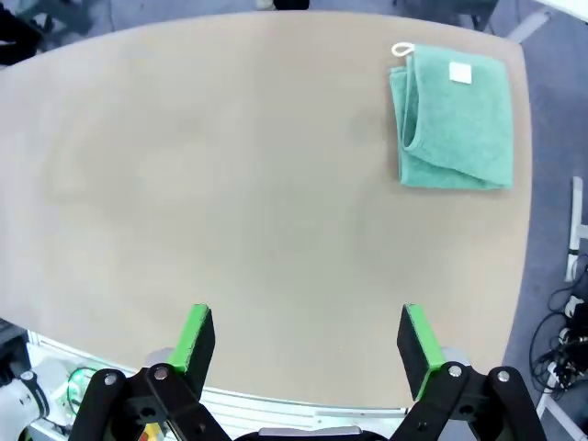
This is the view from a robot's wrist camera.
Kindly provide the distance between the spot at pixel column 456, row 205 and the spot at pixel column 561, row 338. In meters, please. Straight line: 1.509 m.
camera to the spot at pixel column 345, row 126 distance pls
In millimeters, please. It's 434 mm away.
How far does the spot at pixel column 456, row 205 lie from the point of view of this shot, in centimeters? 42.6 cm from the camera.
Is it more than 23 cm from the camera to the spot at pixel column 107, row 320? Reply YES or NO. YES
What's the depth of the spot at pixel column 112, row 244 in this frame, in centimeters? The depth is 48.7 cm.
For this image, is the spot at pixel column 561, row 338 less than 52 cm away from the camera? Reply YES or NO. NO
